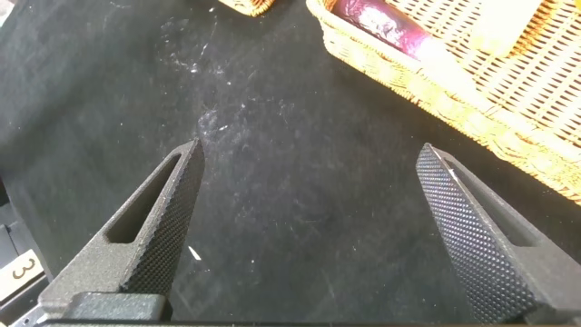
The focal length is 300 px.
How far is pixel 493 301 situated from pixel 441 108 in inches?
8.20

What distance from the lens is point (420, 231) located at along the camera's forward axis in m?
0.26

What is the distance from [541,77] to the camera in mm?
242

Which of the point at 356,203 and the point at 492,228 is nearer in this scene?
the point at 492,228

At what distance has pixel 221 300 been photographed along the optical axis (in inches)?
12.26

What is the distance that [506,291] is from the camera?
0.233 feet

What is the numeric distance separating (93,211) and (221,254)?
0.22 m

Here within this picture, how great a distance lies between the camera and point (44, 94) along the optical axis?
1.670 ft

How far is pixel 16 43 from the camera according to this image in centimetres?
58.5

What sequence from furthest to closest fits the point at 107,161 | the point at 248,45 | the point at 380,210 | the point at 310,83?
the point at 107,161, the point at 248,45, the point at 310,83, the point at 380,210

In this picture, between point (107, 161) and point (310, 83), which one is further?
point (107, 161)

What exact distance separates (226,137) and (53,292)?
295 mm

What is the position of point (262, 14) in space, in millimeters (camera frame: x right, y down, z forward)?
(-33, -193, 373)

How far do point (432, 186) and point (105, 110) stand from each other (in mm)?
476

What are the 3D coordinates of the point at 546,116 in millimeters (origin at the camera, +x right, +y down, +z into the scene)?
(208, -40, 235)

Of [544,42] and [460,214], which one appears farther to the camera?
[544,42]

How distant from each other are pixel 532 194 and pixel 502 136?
0.194ft

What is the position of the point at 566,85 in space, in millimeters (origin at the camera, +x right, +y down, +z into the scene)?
(223, -65, 235)

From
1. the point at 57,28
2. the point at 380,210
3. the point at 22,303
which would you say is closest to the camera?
the point at 380,210

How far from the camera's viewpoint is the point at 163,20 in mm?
439

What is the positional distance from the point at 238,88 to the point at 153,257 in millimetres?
306

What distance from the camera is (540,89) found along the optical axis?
0.24 m

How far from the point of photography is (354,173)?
0.29 metres
